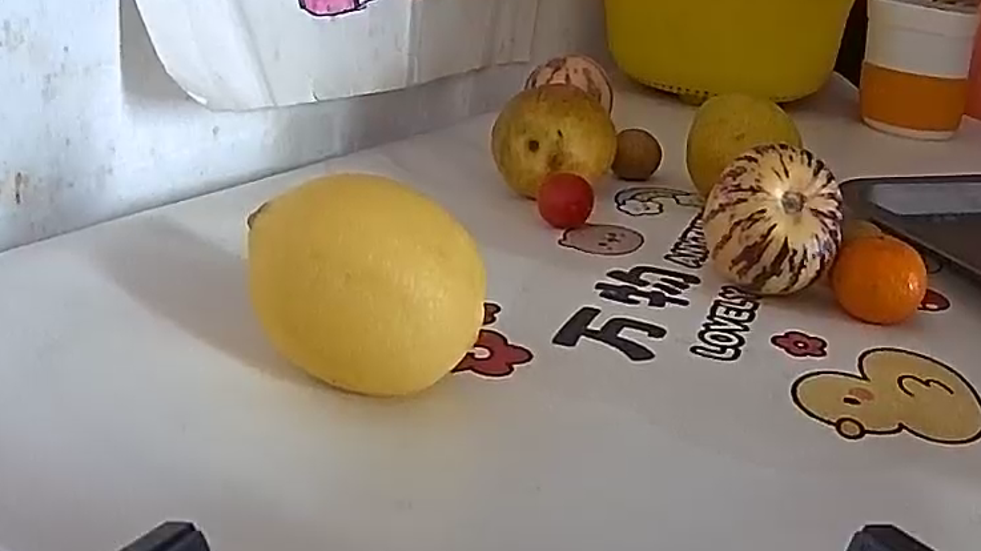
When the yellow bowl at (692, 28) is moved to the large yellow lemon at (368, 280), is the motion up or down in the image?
down

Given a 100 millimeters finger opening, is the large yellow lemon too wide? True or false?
false

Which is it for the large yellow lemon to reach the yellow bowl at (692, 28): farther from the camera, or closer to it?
farther

